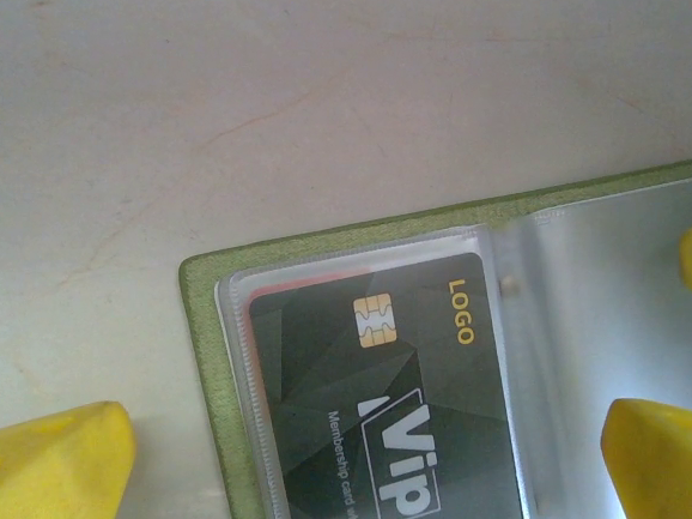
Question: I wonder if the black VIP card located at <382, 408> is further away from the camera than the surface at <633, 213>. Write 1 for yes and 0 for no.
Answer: 0

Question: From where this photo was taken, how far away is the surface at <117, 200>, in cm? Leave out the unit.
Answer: 10.5

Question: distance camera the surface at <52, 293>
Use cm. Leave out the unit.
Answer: 10.3

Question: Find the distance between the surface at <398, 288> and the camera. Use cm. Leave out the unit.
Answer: 10.6

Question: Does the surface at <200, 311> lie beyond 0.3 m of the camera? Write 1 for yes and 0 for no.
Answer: 0

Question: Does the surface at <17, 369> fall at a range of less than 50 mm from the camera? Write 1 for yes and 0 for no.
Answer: 0

